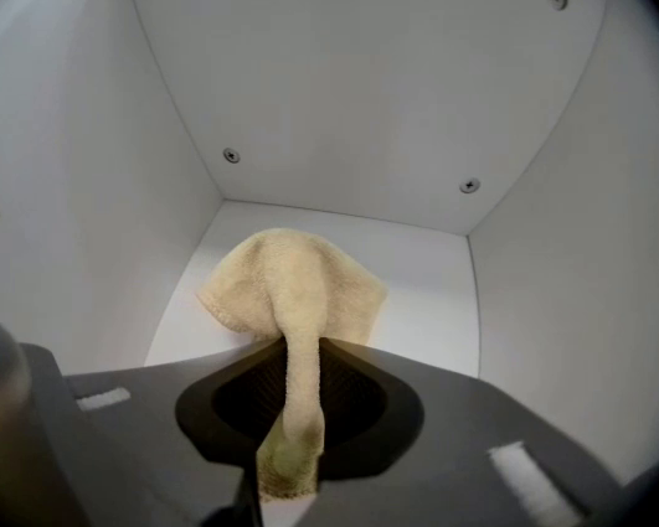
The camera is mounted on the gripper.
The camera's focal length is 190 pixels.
- Can you measure the point at (274,256) to the point at (236,87), in centimetres?
= 10.6
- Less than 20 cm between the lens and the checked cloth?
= No checked cloth in view
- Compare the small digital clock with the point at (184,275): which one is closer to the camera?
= No small digital clock in this image
- If I drew a straight line from the point at (272,79) to the pale yellow cloth at (292,295), how long would it be, in centimetres?
= 12.2
